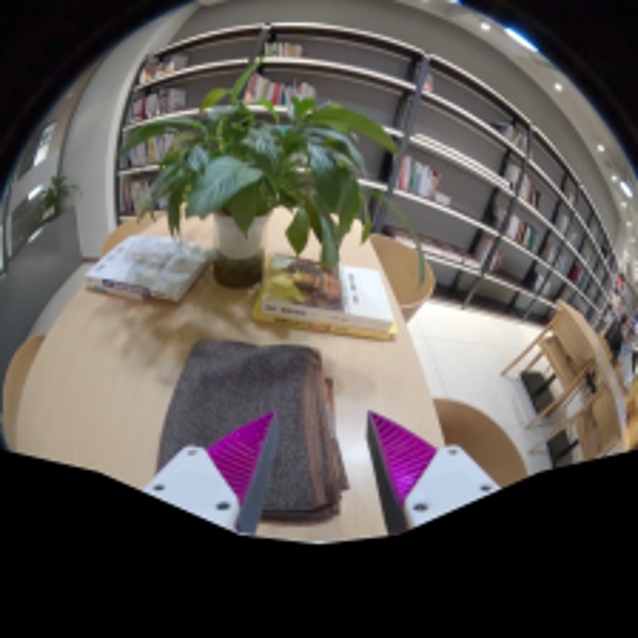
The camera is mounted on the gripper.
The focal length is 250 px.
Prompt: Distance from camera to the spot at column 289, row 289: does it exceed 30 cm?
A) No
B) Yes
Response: B) Yes

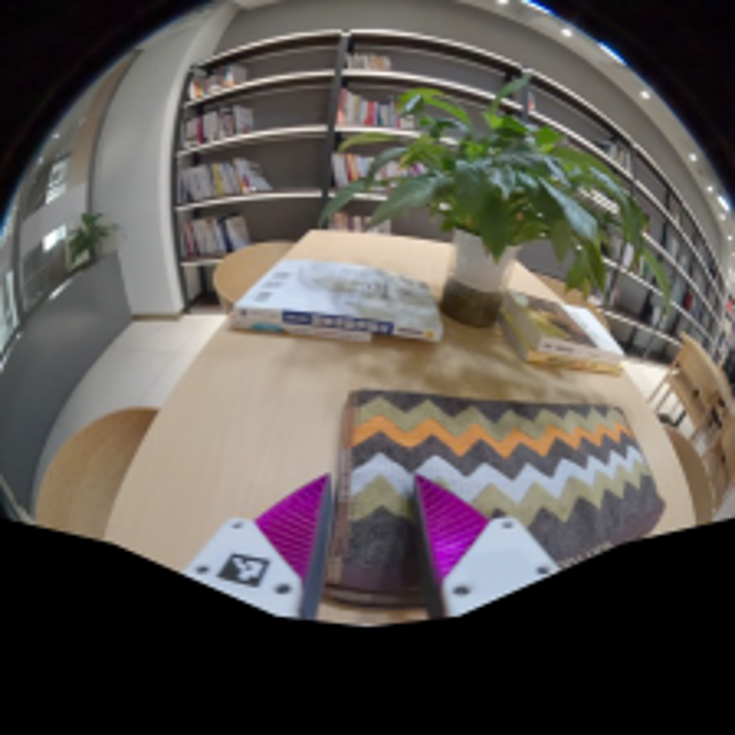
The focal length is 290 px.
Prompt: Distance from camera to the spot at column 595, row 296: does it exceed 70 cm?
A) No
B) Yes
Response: B) Yes

